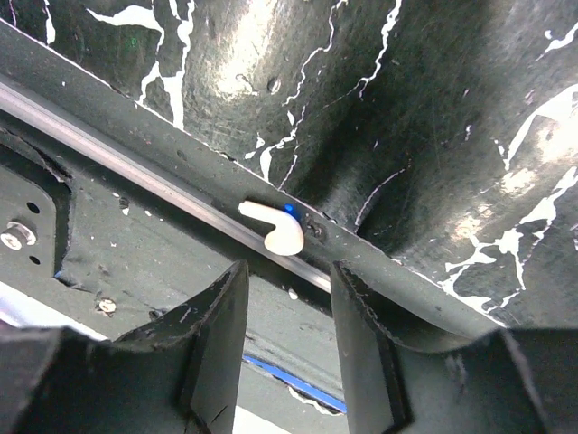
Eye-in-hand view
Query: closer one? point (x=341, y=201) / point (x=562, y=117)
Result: point (x=562, y=117)
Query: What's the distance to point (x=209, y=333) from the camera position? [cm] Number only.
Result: 7.7
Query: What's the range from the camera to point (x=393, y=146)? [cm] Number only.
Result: 10.5
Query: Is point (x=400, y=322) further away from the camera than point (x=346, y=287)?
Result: nope
